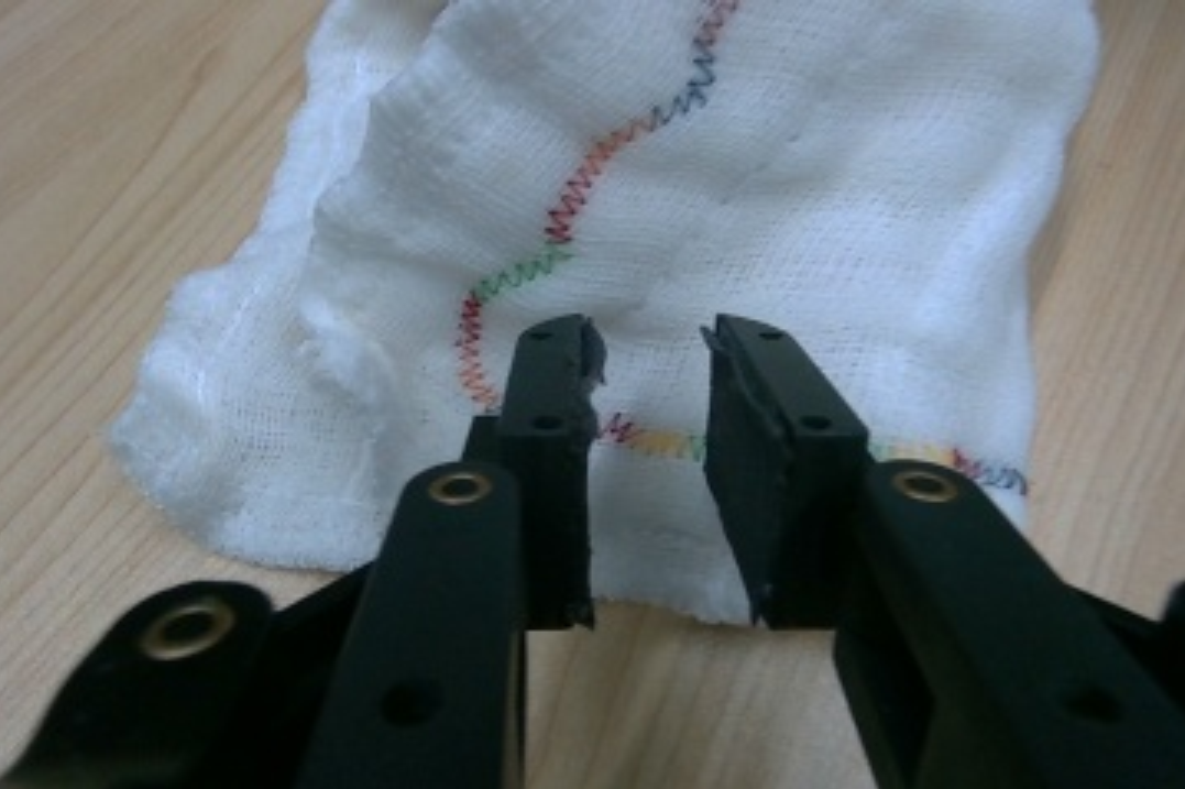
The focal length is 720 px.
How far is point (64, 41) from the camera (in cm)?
17.3
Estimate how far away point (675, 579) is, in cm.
10.2
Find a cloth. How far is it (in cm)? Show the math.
Pixel: (797, 206)
Edges: (169, 310), (1028, 310)
Size in the image = 1028 - 169 = 859 px
Actual size: about 14.8 cm
Distance = focal length * actual size / size in the image = 720 * 14.8 / 859 = 12.4 cm
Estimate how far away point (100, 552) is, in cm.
11.9
